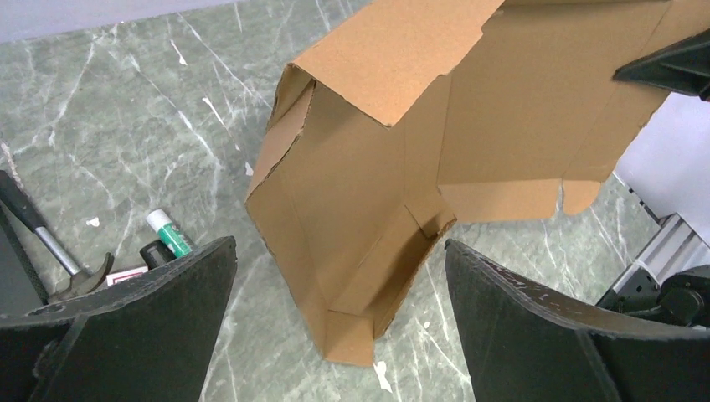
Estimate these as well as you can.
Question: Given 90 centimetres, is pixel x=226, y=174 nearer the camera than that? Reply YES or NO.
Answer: YES

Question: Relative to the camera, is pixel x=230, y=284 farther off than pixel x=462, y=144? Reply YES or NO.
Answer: NO

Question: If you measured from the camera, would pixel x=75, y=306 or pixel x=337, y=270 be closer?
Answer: pixel x=75, y=306

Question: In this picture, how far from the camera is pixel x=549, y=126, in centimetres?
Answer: 43.6 centimetres

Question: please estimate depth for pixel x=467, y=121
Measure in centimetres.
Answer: 43.3 centimetres

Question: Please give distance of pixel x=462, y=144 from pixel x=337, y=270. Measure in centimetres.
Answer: 22.6 centimetres

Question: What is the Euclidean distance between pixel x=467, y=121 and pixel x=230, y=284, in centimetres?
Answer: 36.8 centimetres

